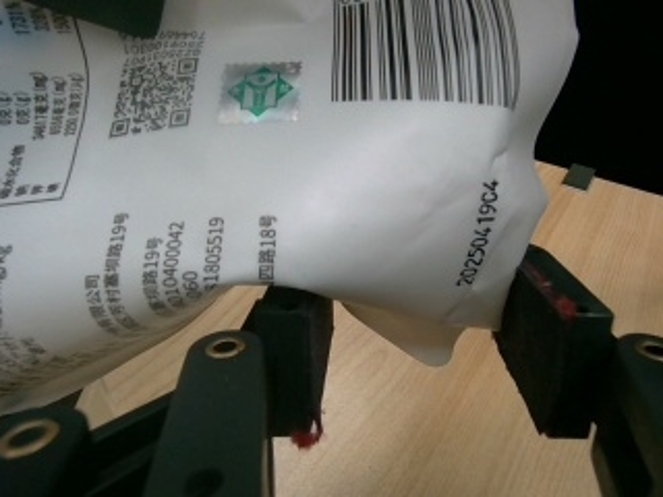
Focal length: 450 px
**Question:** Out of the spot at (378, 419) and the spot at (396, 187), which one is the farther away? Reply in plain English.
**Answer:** The spot at (378, 419) is further.

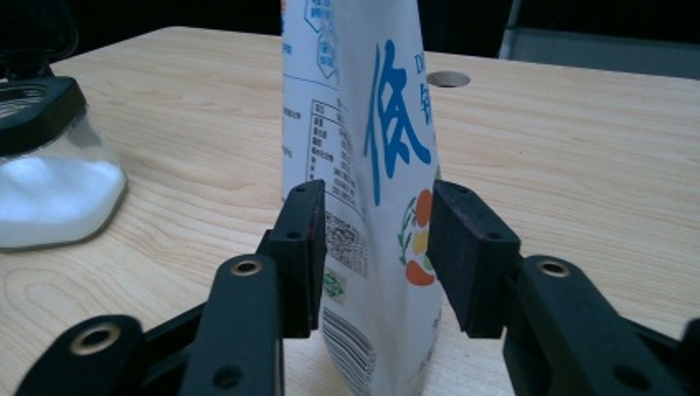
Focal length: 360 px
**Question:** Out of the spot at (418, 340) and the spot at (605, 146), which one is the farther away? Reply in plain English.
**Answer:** The spot at (605, 146) is further.

